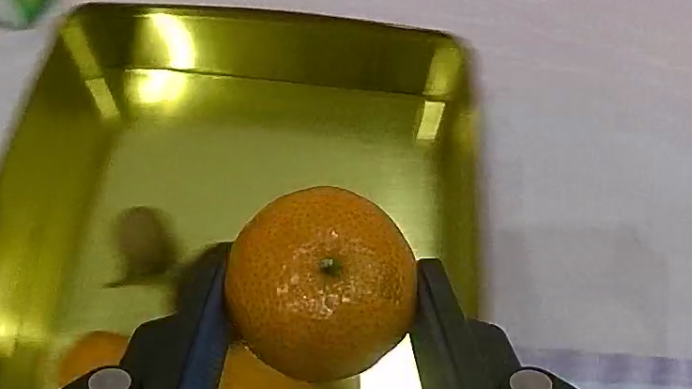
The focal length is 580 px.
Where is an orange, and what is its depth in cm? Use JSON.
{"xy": [322, 276], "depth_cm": 9.5}
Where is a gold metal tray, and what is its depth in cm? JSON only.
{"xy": [197, 116], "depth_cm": 25.7}
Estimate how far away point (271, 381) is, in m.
0.173
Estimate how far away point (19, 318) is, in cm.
20.3
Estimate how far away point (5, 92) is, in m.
0.262
